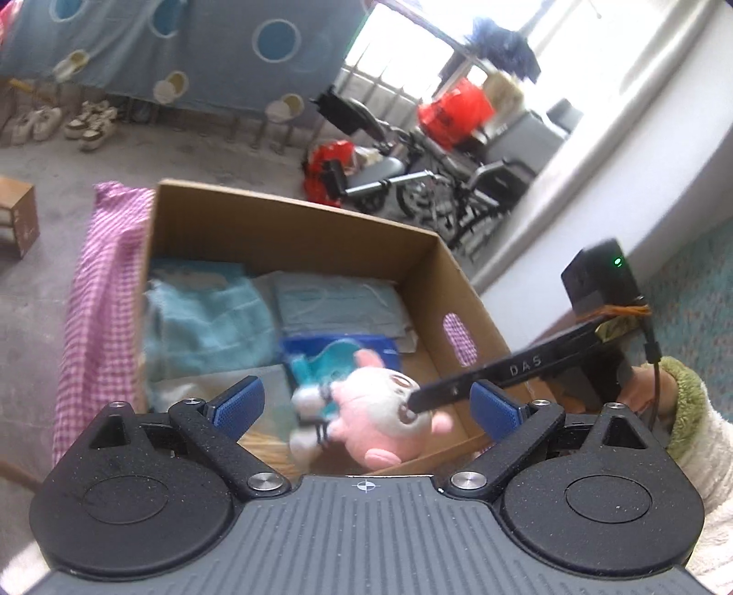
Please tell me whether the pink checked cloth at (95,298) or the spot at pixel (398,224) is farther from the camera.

the spot at pixel (398,224)

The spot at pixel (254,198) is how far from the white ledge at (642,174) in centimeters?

106.5 centimetres

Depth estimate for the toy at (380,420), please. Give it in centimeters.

21.3 centimetres

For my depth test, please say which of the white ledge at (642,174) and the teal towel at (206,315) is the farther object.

the white ledge

